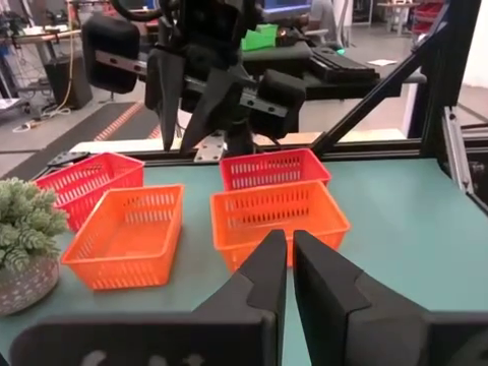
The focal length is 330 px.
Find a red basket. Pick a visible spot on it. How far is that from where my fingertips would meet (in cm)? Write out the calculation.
Where the fingertips would meet: at (289, 243), depth ~ 11.0 cm
Red basket: at (293, 166), depth ~ 55.5 cm
Ahead = object depth - fingertip depth = 55.5 - 11.0 = 44.5 cm
Right of the fingertips ~ 4.7 cm
Down from the fingertips ~ -5.2 cm
Straight-line distance = sqrt(ahead**2 + right**2 + down**2) = sqrt(44.5**2 + 4.7**2 + (-5.2)**2) = 45.0 cm
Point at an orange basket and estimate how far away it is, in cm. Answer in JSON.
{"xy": [135, 225], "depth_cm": 47.7}
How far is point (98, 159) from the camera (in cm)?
58.1
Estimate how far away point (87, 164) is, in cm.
56.8
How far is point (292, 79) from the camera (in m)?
0.293
